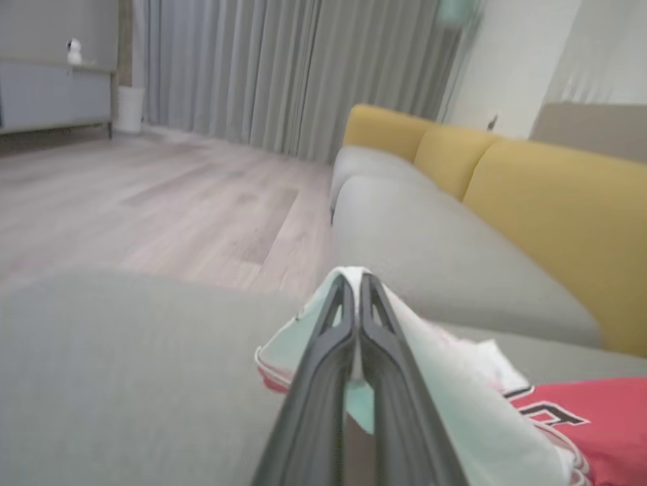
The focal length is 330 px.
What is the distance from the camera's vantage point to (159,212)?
5.115 ft

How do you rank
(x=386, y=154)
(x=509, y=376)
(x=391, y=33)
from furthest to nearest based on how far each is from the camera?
1. (x=391, y=33)
2. (x=386, y=154)
3. (x=509, y=376)

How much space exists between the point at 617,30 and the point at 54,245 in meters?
2.58

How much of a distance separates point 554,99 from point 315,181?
5.664ft

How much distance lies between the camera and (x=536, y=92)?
1.69 meters

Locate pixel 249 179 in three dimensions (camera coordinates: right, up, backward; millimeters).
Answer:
(-515, 447, -2403)

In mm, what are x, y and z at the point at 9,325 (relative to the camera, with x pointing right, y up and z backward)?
(-305, -80, -332)

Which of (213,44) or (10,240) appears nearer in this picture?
(10,240)

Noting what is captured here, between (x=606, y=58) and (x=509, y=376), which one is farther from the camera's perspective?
(x=606, y=58)

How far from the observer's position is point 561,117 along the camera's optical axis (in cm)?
146.4

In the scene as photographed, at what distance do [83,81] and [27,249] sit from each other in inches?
63.28

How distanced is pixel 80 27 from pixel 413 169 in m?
2.55

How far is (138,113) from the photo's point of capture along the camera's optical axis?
2.93m

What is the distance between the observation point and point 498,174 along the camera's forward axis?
1.32 m

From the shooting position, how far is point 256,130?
3.58 m

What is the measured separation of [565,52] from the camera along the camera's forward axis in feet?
4.94

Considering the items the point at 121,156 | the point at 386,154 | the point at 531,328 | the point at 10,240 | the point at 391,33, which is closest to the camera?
the point at 531,328

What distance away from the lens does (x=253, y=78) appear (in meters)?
3.40

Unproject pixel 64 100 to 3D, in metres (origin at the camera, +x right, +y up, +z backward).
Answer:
(-1.537, 0.843, -2.074)

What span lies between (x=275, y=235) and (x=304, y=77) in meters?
2.41

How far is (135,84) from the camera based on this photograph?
3.22 meters

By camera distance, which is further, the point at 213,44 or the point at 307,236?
the point at 213,44

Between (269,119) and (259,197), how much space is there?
178.1 centimetres
